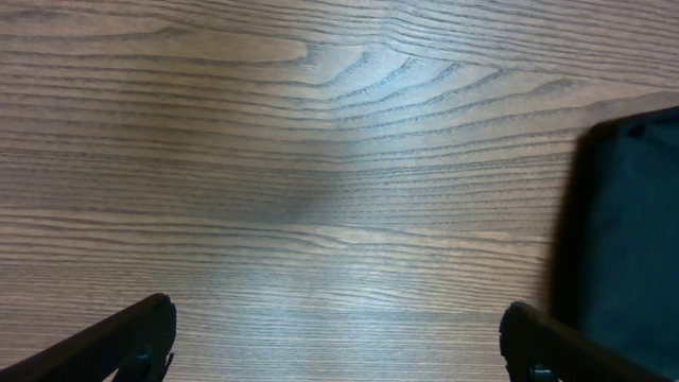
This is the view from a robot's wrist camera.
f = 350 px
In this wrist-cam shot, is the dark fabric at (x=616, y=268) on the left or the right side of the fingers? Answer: That's right.
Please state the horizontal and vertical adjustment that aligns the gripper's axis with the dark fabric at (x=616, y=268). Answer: The gripper should go 220 mm to the right and 102 mm down.
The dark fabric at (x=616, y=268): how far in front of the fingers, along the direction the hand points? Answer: About 146 mm along the axis.
